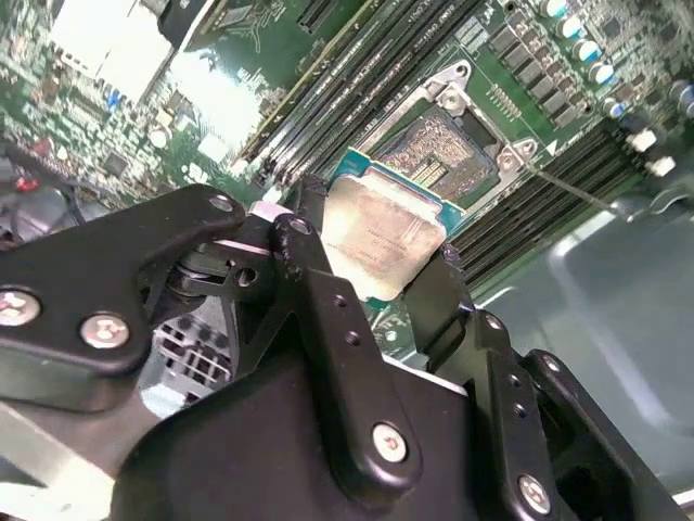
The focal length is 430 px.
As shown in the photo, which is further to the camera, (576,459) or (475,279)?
(475,279)

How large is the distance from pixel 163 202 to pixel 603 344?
204 millimetres

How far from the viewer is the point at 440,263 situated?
14.4 cm

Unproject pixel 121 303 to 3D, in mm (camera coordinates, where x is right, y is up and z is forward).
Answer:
(-34, -7, 65)

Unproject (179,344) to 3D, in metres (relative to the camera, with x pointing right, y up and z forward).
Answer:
(-0.119, -0.062, 0.308)

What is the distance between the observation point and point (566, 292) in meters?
0.237

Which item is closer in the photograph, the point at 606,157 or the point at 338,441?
the point at 338,441

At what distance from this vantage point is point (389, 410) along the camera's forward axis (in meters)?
0.067

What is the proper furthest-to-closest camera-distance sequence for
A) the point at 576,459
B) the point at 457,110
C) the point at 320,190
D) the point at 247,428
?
the point at 457,110 → the point at 320,190 → the point at 576,459 → the point at 247,428

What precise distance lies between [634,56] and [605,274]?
107 mm

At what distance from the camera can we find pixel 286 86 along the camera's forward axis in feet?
0.698

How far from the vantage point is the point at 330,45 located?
7.80 inches

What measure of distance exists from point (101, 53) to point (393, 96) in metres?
0.138

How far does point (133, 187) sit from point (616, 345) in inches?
10.42

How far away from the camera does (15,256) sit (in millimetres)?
62

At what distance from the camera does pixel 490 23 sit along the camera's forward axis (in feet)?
0.639

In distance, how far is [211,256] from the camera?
98 millimetres

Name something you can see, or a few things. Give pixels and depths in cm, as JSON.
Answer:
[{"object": "cpu", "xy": [380, 233], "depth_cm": 14.2}, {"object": "thin metal rod", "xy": [569, 187], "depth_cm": 23.8}]
